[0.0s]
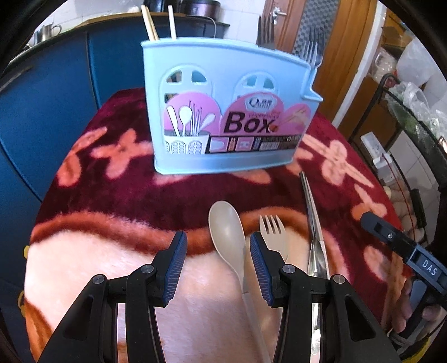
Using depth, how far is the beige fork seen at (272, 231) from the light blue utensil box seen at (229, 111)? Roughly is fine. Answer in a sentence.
The estimated distance from the light blue utensil box seen at (229, 111) to the beige fork seen at (272, 231) is 11cm.
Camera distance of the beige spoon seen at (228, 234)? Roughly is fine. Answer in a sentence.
The distance from the camera to the beige spoon seen at (228, 234) is 14cm.
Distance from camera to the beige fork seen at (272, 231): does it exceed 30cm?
no
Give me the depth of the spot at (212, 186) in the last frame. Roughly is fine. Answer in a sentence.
The spot at (212, 186) in the last frame appears at a camera distance of 18cm.
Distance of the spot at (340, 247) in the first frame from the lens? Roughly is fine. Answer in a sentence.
Seen from the camera, the spot at (340, 247) in the first frame lies at a depth of 15cm.
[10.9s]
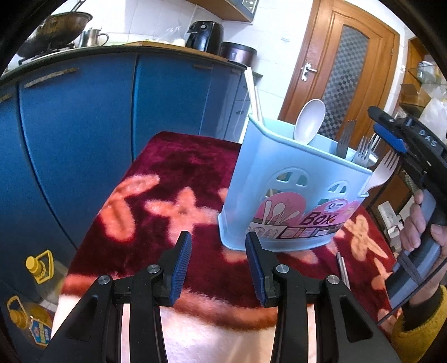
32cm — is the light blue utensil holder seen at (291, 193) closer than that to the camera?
yes
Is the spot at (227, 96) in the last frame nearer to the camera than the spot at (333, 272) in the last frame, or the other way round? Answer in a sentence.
Of the spot at (333, 272) in the last frame and the spot at (227, 96) in the last frame, the one in front from the camera's view is the spot at (333, 272) in the last frame.
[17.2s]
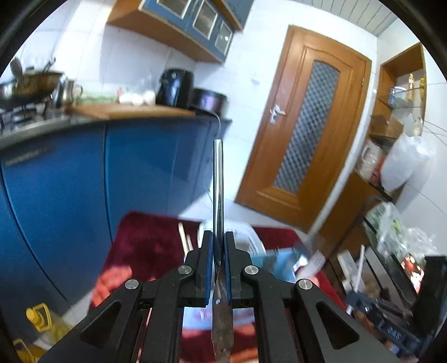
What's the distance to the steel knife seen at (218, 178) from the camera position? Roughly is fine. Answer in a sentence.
The camera depth at the steel knife seen at (218, 178) is 13cm.
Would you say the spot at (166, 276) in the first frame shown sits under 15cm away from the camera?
yes
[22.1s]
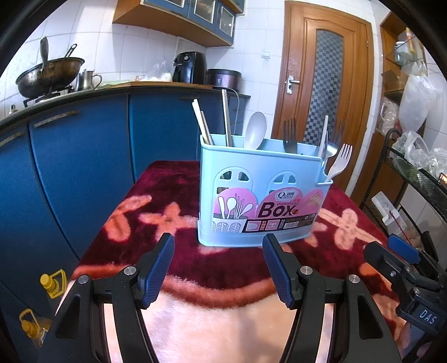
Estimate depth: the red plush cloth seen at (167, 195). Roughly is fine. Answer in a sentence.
Relative to the camera, the red plush cloth seen at (167, 195) sits at a depth of 33cm.
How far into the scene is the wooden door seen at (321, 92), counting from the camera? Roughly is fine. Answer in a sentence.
The range from the camera to the wooden door seen at (321, 92) is 110cm.
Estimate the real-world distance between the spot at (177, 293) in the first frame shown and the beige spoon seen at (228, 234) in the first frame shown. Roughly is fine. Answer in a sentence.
The real-world distance between the spot at (177, 293) in the first frame shown and the beige spoon seen at (228, 234) in the first frame shown is approximately 6cm.
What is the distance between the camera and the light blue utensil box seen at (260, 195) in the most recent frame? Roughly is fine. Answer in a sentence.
Along the camera's viewing axis, the light blue utensil box seen at (260, 195) in the most recent frame is 20cm out.
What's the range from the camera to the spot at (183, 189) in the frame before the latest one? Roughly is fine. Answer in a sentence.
The distance from the camera to the spot at (183, 189) in the frame before the latest one is 123cm.
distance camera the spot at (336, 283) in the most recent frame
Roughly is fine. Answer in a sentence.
From the lens, the spot at (336, 283) in the most recent frame is about 6cm away.
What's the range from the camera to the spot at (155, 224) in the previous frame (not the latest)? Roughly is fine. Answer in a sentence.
The camera sees the spot at (155, 224) in the previous frame (not the latest) at a depth of 44cm.
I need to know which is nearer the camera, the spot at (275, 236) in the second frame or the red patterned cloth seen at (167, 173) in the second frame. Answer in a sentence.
Of the spot at (275, 236) in the second frame and the red patterned cloth seen at (167, 173) in the second frame, nearest the camera position is the spot at (275, 236) in the second frame.
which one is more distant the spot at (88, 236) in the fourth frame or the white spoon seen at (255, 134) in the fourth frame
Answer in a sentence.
When the spot at (88, 236) in the fourth frame and the white spoon seen at (255, 134) in the fourth frame are compared by camera distance, the farther is the spot at (88, 236) in the fourth frame.
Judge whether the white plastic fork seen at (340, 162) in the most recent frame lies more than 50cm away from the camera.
no
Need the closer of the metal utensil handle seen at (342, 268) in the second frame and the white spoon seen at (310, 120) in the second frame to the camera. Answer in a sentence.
Looking at the metal utensil handle seen at (342, 268) in the second frame and the white spoon seen at (310, 120) in the second frame, what sits nearer the lens is the white spoon.
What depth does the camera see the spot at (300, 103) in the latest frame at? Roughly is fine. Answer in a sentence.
The z-distance from the camera to the spot at (300, 103) in the latest frame is 123cm.
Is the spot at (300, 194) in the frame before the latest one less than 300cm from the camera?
yes
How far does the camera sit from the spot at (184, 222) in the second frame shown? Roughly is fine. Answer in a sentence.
The spot at (184, 222) in the second frame shown appears at a camera distance of 21cm.
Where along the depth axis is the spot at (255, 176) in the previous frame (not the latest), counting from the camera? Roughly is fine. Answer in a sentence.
The z-distance from the camera to the spot at (255, 176) in the previous frame (not the latest) is 159cm.
